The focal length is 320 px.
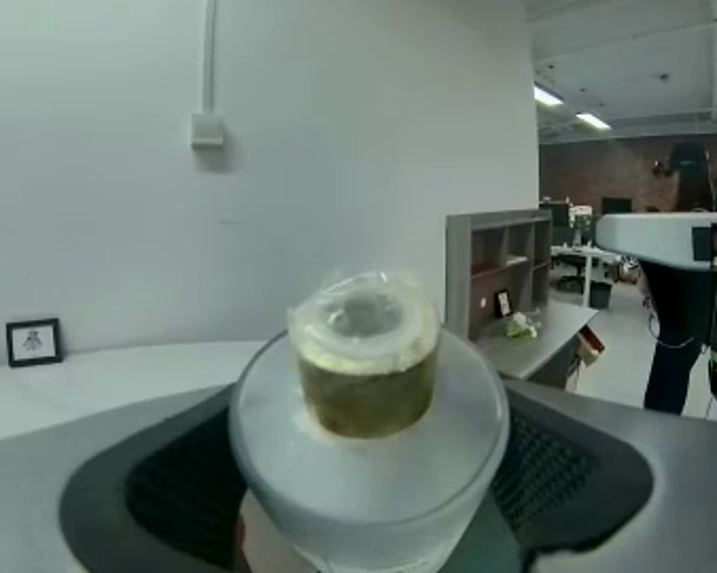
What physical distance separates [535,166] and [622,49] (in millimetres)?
2571

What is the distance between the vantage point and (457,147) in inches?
54.92

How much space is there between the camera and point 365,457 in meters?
0.07

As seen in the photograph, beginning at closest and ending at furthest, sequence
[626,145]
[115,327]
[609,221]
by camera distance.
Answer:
1. [609,221]
2. [115,327]
3. [626,145]

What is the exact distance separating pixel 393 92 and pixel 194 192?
85.3 cm

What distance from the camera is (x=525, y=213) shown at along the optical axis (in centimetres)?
172.8

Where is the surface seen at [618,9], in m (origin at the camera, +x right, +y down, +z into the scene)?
(2.229, -2.252, 1.598)

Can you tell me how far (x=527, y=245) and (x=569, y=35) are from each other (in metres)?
2.45

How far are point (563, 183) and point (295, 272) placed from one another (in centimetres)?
623.7

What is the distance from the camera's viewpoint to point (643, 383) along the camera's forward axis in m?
2.05

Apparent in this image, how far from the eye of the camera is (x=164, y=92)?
2.296 feet

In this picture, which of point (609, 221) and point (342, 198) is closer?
point (609, 221)

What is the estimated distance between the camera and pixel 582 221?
3.75 meters

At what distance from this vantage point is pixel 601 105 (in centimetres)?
406.1

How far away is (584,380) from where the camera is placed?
2.27m

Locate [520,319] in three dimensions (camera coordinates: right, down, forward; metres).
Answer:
(0.831, 0.188, 1.553)

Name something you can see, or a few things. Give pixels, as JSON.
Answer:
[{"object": "small clear plastic bottle", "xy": [368, 459]}]

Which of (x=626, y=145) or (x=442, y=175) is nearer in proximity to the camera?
(x=442, y=175)
